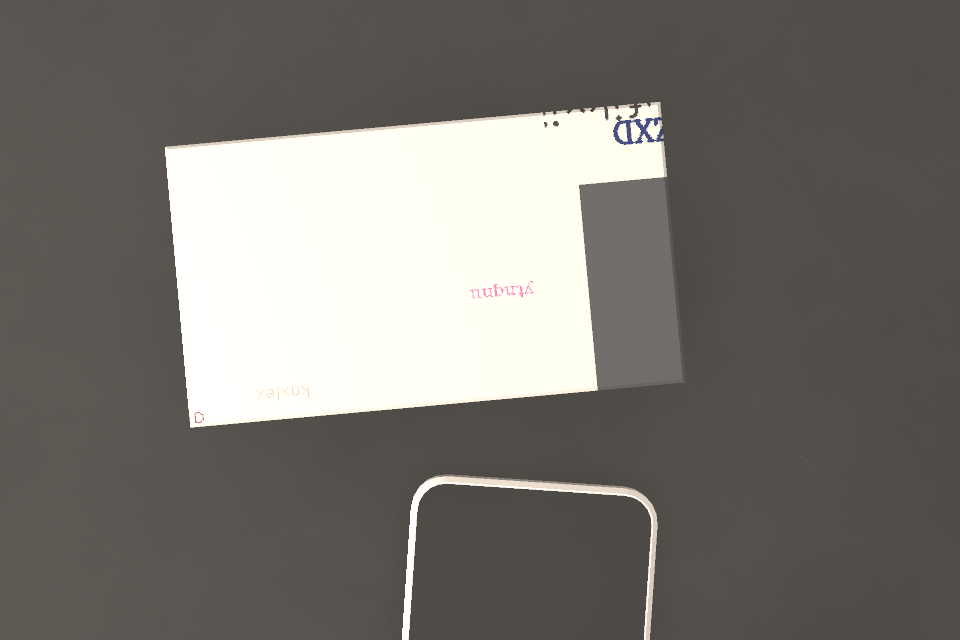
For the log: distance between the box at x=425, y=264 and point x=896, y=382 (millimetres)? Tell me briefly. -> roughly 162 millimetres
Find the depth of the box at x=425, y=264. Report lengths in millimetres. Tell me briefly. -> About 323 millimetres from the camera.
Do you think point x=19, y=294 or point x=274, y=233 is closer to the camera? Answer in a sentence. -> Point x=274, y=233 is closest.
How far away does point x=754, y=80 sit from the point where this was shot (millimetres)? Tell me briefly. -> About 402 millimetres from the camera.
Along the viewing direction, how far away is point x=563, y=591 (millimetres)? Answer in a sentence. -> The camera is 393 millimetres from point x=563, y=591.
